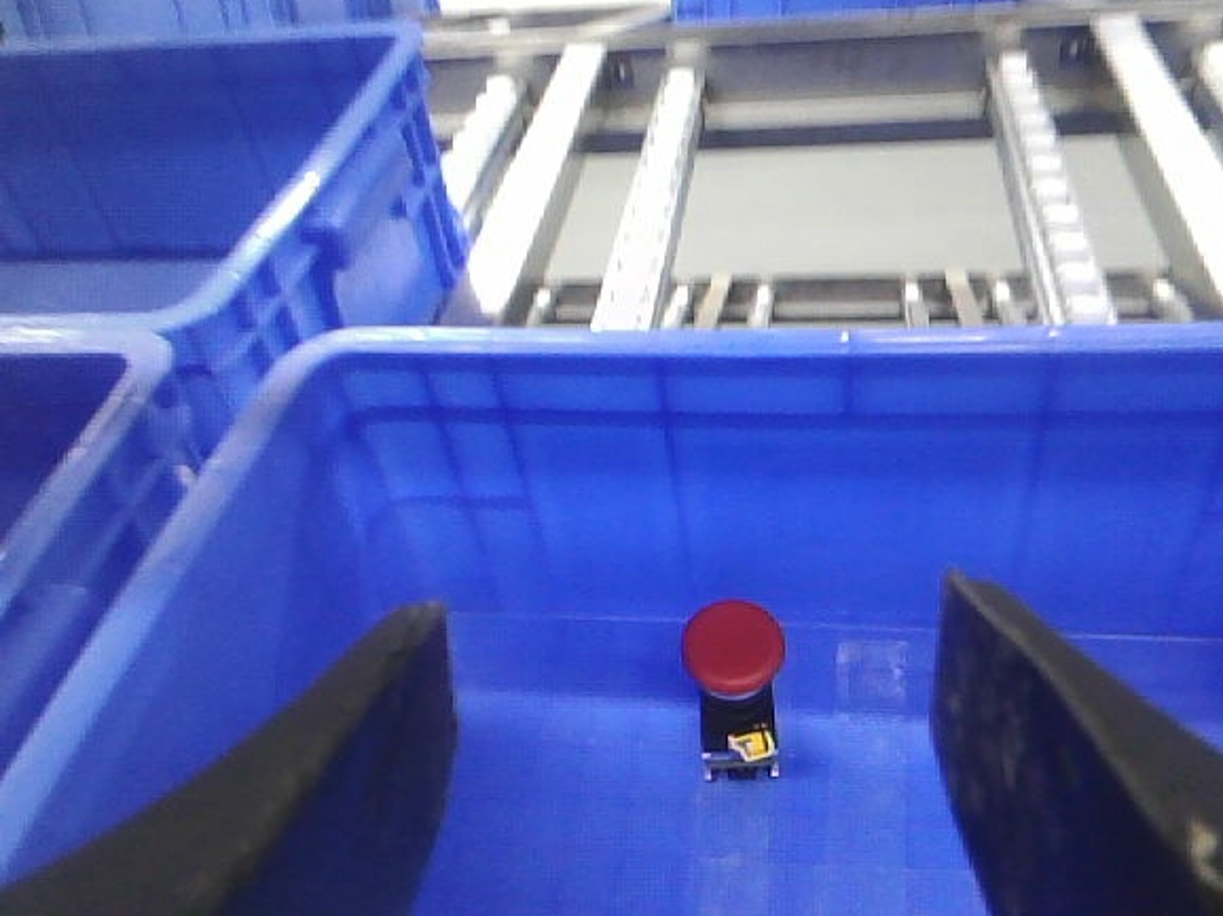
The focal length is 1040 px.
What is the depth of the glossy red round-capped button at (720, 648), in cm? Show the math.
True size ≈ 3.7 cm
Opposite edges: (682, 648), (783, 648)
Size in the image = 783 − 682 = 101 px
Depth = focal length × true size ÷ size in the image = 1040 × 3.7 ÷ 101 = 38.1 cm
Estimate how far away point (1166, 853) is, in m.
0.066
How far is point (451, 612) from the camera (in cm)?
49.6
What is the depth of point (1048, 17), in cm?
96.5
